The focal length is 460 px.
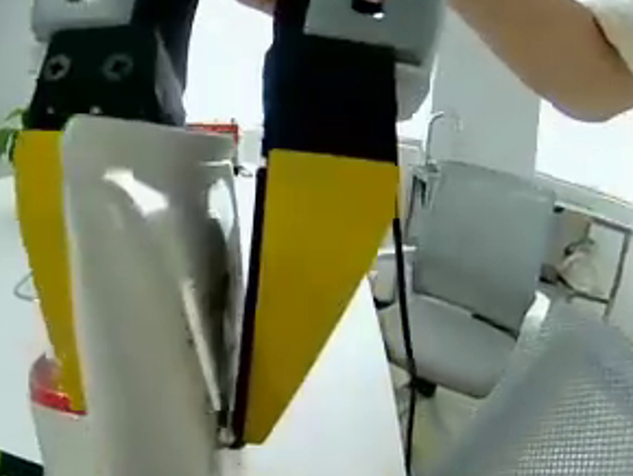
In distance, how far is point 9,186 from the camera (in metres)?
1.18

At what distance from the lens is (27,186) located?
0.07 meters

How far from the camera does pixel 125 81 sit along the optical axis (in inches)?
2.74

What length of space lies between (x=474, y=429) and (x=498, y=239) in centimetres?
132.8

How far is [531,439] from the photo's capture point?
23.0 centimetres

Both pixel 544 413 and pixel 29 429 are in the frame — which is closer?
pixel 544 413

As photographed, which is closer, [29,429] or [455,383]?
[29,429]

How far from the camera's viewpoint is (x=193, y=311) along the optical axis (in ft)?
0.19

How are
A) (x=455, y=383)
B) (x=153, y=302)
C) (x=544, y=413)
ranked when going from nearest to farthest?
(x=153, y=302) → (x=544, y=413) → (x=455, y=383)

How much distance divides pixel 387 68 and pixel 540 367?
240 mm

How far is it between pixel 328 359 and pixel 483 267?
1211mm

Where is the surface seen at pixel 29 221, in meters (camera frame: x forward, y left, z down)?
(0.065, 0.046, -0.004)

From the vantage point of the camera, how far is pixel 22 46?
2.15 m

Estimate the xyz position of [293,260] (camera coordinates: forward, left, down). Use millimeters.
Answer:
(67, 3, 3)

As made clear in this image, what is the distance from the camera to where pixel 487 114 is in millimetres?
2294

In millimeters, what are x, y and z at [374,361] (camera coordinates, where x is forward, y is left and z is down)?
(450, -61, 119)

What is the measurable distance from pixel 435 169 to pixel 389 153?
7.469 feet

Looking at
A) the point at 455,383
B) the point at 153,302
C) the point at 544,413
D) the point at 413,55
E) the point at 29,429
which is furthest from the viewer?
the point at 455,383

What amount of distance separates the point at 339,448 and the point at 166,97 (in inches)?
11.94

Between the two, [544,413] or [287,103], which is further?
[544,413]

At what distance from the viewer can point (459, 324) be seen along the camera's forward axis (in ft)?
4.85

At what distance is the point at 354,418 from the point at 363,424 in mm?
10

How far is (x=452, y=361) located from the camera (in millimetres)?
1236
